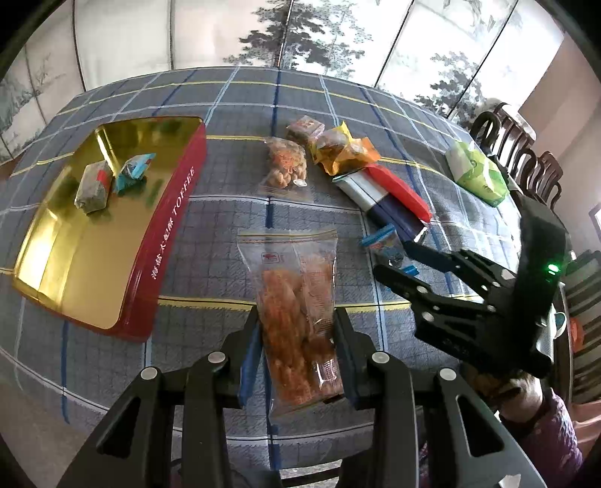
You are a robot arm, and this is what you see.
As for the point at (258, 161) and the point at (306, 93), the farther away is the point at (306, 93).
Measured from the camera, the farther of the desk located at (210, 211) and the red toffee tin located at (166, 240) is the desk.
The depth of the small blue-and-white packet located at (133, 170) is 18.6 cm.
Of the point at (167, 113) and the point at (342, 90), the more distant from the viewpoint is the point at (342, 90).
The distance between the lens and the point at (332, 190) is 26.1 cm.
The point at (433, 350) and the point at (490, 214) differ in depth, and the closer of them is the point at (433, 350).
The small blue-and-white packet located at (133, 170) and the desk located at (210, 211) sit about 10.3 cm from each other.
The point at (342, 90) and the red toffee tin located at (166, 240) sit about 49.9 cm from each other.
